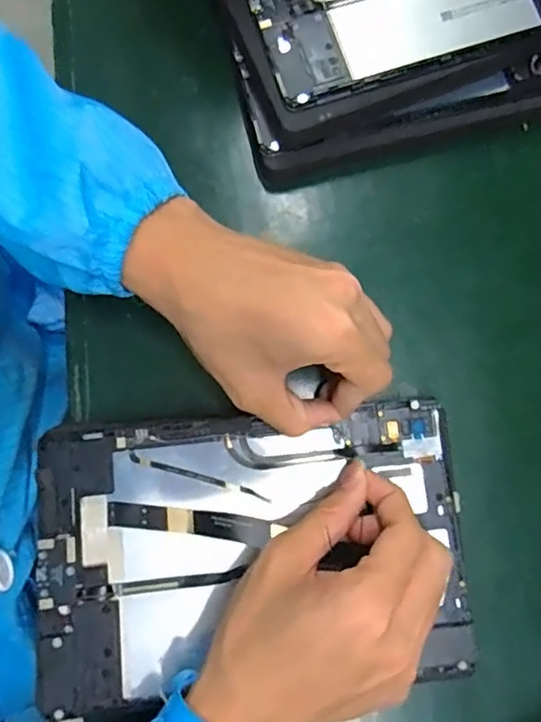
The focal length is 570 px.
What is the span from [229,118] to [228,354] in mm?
190

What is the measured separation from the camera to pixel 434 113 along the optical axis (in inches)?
14.35

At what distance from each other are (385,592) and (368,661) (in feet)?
0.104

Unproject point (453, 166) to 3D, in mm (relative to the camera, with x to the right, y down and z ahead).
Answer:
(125, -134, 376)

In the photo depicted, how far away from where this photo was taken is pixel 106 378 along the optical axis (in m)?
0.391

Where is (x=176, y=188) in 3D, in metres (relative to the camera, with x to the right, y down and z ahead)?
(-0.052, -0.095, 0.305)

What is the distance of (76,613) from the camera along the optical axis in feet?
1.090

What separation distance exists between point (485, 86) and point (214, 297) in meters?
0.240

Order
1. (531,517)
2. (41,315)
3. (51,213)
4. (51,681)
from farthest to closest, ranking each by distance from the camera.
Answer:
(41,315)
(531,517)
(51,681)
(51,213)

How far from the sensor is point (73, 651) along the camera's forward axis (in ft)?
1.078

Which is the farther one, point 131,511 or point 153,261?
point 131,511

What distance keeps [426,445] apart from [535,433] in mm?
79

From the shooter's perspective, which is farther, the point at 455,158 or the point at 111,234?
the point at 455,158

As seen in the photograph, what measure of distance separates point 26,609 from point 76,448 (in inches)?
3.44

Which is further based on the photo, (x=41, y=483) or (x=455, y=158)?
(x=455, y=158)

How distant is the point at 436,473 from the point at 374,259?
0.477 ft

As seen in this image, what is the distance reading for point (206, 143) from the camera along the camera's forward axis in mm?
391

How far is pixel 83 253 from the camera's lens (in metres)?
0.274

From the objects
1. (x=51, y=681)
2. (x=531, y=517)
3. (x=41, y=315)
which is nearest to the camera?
(x=51, y=681)

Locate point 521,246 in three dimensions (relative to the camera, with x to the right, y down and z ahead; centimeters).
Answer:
(17.0, -7.8, 37.8)

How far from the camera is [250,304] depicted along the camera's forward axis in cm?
27.8

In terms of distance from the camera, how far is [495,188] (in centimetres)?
37.7

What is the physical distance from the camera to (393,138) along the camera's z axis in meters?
0.367
